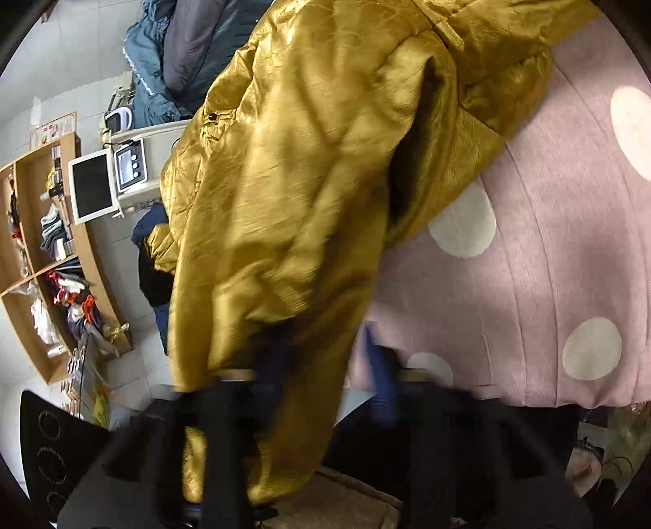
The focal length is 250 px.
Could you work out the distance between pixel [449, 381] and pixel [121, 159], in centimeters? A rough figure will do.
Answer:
Approximately 157 centimeters.
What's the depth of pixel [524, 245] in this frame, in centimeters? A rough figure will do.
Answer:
Approximately 17 centimeters.
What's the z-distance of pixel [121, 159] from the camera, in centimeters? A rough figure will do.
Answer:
Approximately 91 centimeters.
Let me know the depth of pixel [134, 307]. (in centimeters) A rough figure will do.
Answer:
Approximately 157 centimeters.
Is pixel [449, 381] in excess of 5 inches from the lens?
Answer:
Yes.
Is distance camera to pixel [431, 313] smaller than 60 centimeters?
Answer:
Yes.
